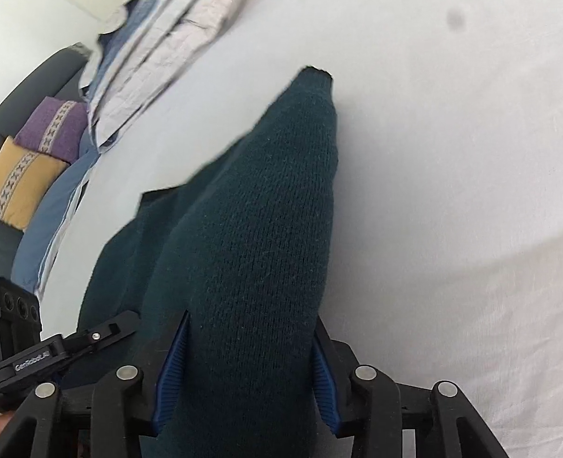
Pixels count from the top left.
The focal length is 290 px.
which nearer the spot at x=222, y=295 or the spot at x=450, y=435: The spot at x=450, y=435.
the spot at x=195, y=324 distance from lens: 9.8 centimeters.
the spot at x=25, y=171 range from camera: 96.0 centimeters.
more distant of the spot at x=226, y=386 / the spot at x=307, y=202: The spot at x=307, y=202.
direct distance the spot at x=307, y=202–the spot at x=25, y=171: 154.3 centimeters.
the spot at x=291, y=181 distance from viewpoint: 11.6 centimeters.
